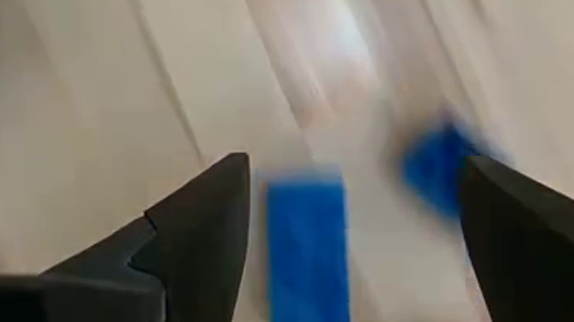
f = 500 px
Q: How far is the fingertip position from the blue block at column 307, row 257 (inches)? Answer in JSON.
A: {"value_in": 4.0}
